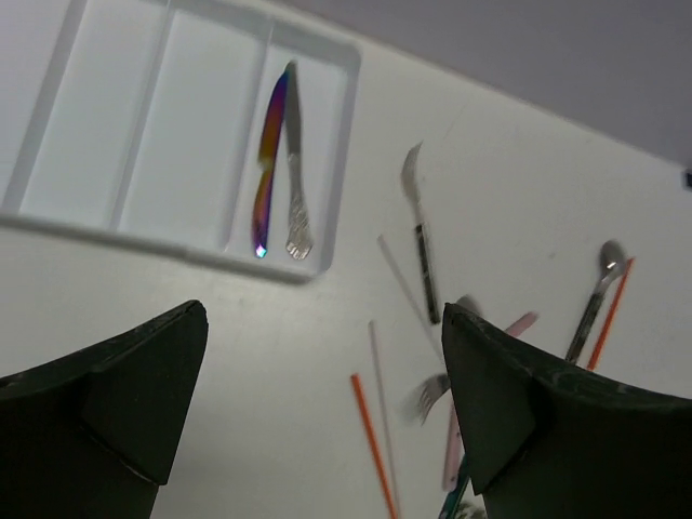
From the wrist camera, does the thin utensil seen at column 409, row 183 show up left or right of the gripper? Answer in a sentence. For alignment with the thin utensil seen at column 409, row 183, the direction of travel is right.
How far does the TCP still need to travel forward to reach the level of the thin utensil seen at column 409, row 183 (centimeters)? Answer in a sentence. Ignoring sideways offset, the thin utensil seen at column 409, row 183 is ahead of the fingertips along the tool axis by 31.3 cm.
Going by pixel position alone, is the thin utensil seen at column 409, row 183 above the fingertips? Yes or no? Yes.
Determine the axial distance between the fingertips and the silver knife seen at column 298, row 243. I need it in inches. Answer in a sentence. The forward distance from the fingertips along the approach axis to the silver knife seen at column 298, row 243 is 8.4 in.
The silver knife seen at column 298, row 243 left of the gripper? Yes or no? Yes
